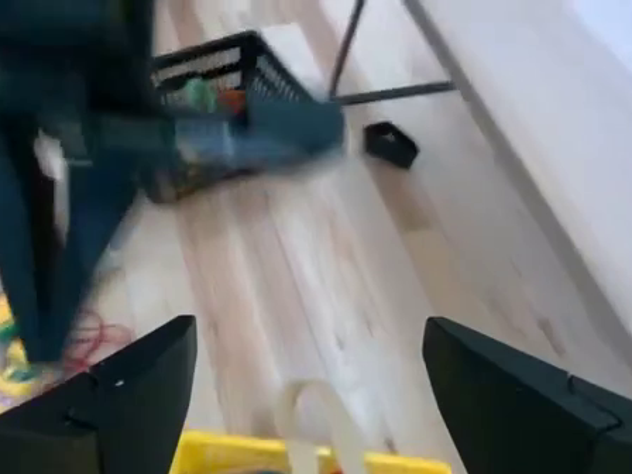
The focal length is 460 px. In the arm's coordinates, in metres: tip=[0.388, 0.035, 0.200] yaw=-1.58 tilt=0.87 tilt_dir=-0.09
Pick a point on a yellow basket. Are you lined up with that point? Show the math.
Yellow basket: at (213, 453)
Spot straight below the gripper: (255, 444)
Gap right in the picture: about -0.025 m
Gap up in the picture: about -0.009 m
Picture right, in the arm's axes = (cos(yaw), sin(yaw)) = (cos(-1.58), sin(-1.58)) = (-0.009, -1.000)
Picture up, in the arm's axes = (-sin(yaw), cos(yaw)) = (1.000, -0.009)
Move = gap right * picture right + gap up * picture up = -0.025 * (-0.009, -1.000) + (-0.009) * (1.000, -0.009) = (-0.009, 0.025) m
New position = tip + move = (0.388, 0.035) + (-0.009, 0.025) = (0.379, 0.060) m
Distance to move = sqrt((-0.009)^2 + 0.025^2) = 0.027 m
Lined up (within 0.02 m)? 0.027 >= 0.02, so no
